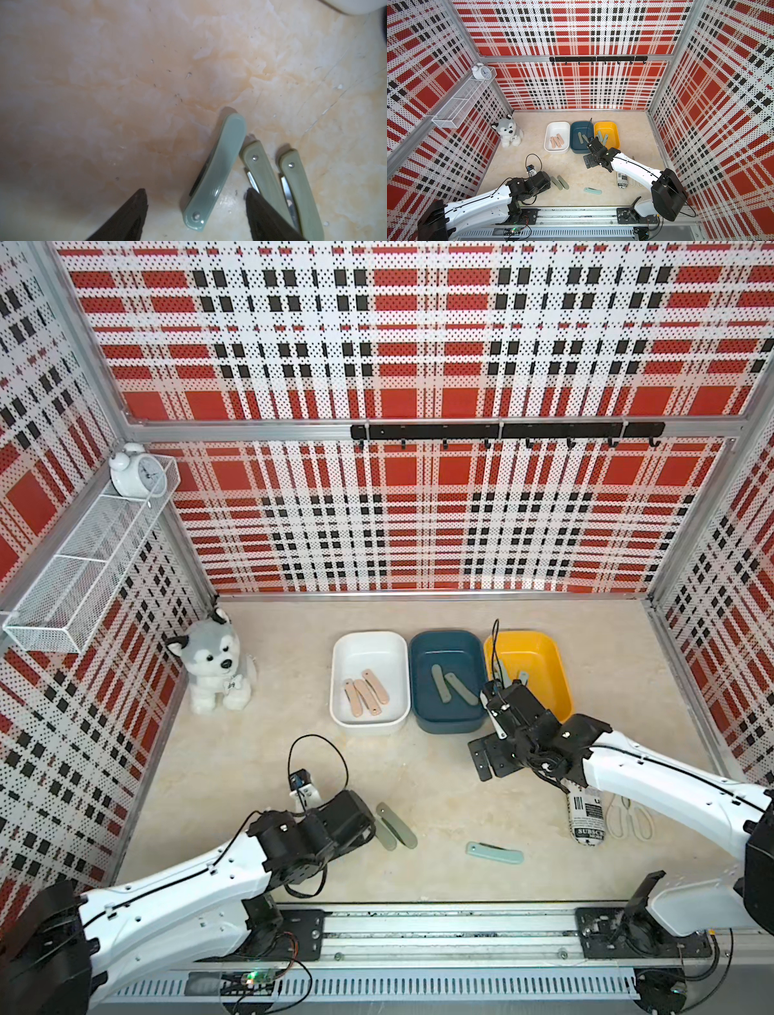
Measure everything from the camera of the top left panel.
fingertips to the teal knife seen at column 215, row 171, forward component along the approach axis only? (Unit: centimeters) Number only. 2
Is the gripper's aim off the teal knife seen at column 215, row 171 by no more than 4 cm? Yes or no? yes
